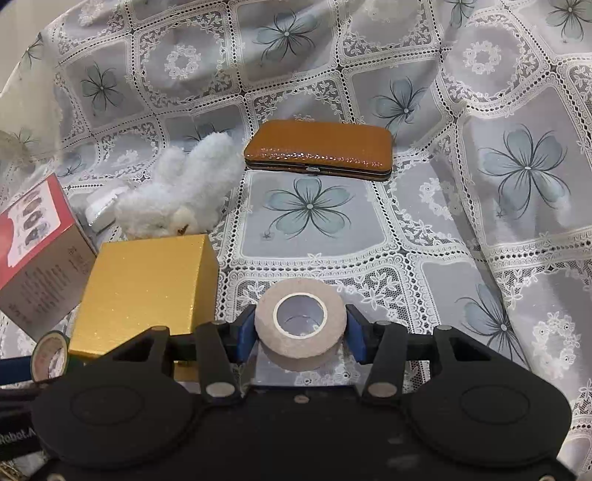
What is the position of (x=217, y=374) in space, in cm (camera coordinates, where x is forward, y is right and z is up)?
(6.2, -2.2, -3.3)

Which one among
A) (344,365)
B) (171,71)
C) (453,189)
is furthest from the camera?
(171,71)

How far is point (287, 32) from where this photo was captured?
243 millimetres

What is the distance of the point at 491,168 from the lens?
0.170 metres

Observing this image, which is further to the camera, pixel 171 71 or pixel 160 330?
pixel 171 71

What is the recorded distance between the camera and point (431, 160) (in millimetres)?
252

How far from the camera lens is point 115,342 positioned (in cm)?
11.6

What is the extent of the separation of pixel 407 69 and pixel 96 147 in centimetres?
44.6

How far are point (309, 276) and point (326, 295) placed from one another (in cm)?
5.5

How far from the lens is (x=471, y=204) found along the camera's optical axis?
0.192m

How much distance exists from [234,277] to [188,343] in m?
0.103

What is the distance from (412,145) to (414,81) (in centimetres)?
7.8

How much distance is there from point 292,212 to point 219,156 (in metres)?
0.076

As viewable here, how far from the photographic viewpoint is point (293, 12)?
0.756 ft

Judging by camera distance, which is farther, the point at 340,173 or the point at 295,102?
the point at 295,102

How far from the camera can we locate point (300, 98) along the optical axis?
0.292 m

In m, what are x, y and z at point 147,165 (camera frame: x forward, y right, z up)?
(0.293, -0.191, 0.095)

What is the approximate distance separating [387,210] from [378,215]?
12mm

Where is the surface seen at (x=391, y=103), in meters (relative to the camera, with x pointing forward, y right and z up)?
(0.276, 0.100, 0.159)

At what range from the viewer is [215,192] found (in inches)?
7.96

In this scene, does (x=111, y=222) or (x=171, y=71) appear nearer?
(x=111, y=222)

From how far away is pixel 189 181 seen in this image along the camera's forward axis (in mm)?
184

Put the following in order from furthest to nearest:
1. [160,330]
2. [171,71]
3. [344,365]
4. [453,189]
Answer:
[171,71]
[453,189]
[344,365]
[160,330]
